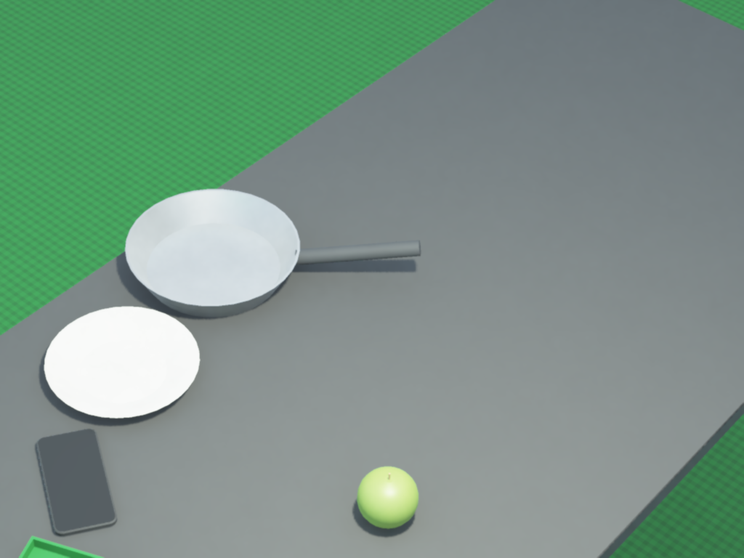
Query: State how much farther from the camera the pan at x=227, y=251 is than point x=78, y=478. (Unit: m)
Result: 0.31 m.
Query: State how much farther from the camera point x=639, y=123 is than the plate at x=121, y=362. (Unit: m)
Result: 0.43 m.
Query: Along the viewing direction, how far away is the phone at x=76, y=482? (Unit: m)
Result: 2.01 m.
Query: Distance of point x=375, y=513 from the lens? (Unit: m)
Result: 1.95 m.
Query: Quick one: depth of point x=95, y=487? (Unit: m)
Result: 2.01 m.
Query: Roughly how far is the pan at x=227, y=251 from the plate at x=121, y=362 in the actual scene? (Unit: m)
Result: 0.25 m.
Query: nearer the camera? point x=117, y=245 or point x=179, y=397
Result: Point x=179, y=397.
